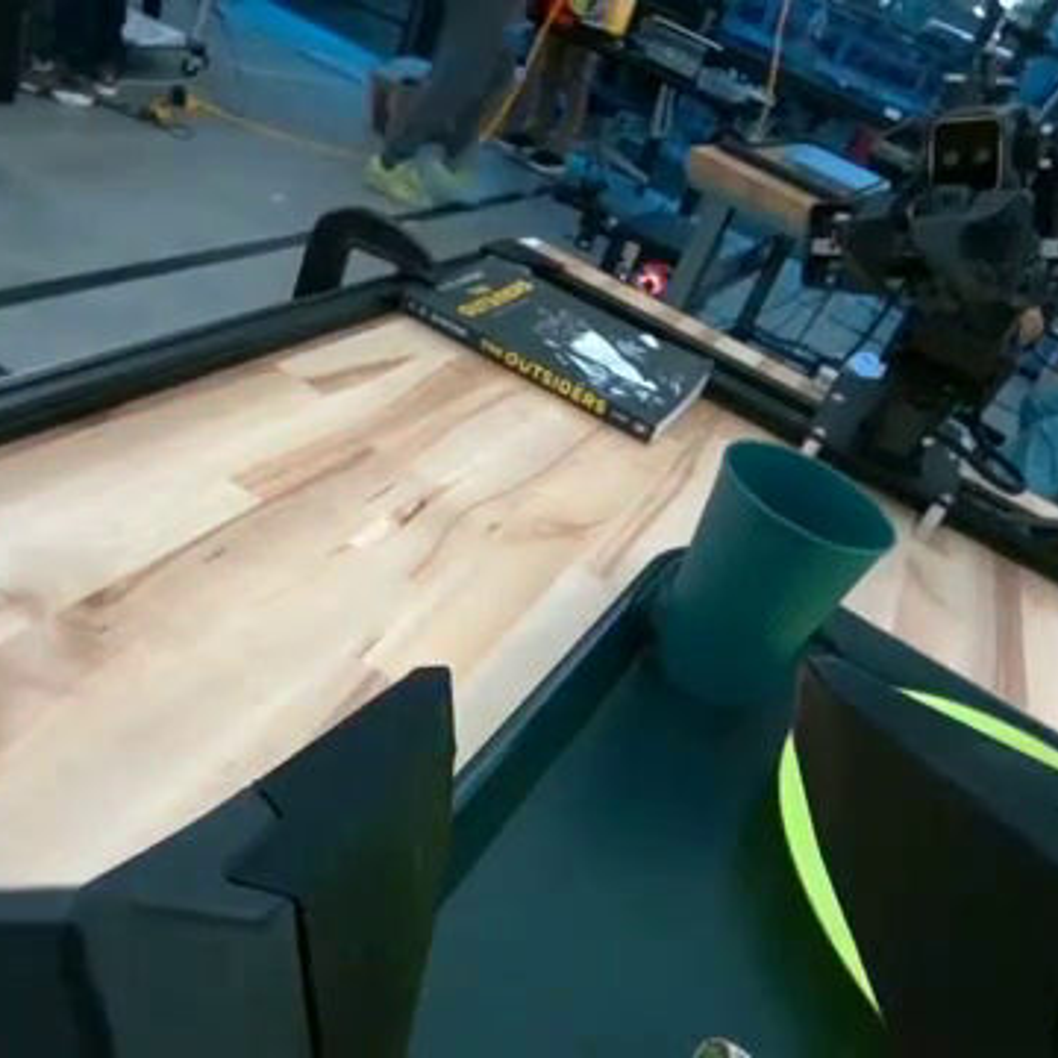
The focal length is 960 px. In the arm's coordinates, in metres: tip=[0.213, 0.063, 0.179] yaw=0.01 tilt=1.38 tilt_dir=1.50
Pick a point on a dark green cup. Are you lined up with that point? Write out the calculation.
Dark green cup: pixel (797, 533)
Where the gripper would land if lowered straight down: below the picture
Gap right in the picture ~ 0.131 m
Gap up in the picture ~ 0.239 m
Picture right, in the arm's axes = (cos(yaw), sin(yaw)) = (cos(0.01), sin(0.01)) = (1.000, 0.010)
Picture up, in the arm's axes = (-sin(yaw), cos(yaw)) = (-0.010, 1.000)
Move = gap right * picture right + gap up * picture up = 0.131 * (1.000, 0.010) + 0.239 * (-0.010, 1.000) = (0.129, 0.240) m
New position = tip + move = (0.213, 0.063) + (0.129, 0.240) = (0.342, 0.303) m
Distance to move = sqrt(0.129**2 + 0.240**2) = 0.272 m
Lined up (within 0.02 m)? 0.272 >= 0.02, so no
